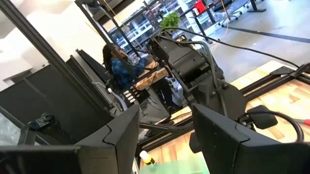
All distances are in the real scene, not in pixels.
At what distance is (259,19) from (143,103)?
3.427 metres

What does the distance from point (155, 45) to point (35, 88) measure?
2.968 m

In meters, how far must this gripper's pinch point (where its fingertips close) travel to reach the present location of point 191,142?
0.313

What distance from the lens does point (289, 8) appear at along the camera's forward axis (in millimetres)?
3048

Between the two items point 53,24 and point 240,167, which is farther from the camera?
point 53,24

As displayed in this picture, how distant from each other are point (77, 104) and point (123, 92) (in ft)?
5.437

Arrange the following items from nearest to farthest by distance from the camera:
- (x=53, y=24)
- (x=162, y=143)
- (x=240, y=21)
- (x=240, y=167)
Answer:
(x=240, y=167) < (x=162, y=143) < (x=53, y=24) < (x=240, y=21)

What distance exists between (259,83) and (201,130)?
2.308 ft

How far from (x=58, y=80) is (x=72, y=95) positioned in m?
0.384

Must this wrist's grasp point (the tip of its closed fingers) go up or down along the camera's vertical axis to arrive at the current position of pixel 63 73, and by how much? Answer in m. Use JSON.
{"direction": "up", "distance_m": 0.067}

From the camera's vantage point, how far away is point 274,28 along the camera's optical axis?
2.770 metres

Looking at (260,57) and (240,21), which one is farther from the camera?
(240,21)

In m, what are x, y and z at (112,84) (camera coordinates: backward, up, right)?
(-1.849, 0.018, -0.484)

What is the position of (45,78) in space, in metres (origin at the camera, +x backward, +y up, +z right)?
(-2.837, 0.141, -1.968)

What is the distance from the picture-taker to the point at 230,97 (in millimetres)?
261

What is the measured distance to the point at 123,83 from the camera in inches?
74.39

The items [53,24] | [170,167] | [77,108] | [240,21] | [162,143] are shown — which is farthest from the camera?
[240,21]

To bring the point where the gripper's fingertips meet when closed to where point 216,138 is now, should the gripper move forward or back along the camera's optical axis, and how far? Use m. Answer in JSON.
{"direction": "back", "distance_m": 0.030}

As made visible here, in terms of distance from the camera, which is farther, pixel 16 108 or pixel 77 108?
pixel 77 108

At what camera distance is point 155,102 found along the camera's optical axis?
6.201 feet

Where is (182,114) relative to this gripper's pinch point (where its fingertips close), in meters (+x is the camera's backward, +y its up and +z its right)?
(-0.713, -0.132, 0.137)

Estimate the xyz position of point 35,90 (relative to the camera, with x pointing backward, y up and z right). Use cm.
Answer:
(-264.3, -7.3, -199.1)

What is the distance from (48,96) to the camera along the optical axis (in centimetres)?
274.1

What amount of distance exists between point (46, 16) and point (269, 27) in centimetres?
462.3

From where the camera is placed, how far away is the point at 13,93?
94.52 inches

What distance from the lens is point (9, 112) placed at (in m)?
2.260

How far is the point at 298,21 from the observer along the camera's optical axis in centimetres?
252.1
